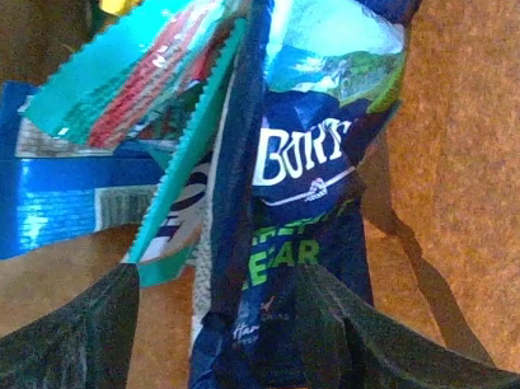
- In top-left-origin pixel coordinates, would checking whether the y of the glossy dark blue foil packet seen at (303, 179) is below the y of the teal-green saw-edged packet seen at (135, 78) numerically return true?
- No.
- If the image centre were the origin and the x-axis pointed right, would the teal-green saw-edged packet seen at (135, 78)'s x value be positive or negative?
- Negative.
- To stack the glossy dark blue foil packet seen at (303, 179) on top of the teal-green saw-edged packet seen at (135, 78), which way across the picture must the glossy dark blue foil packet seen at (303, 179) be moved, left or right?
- Left.
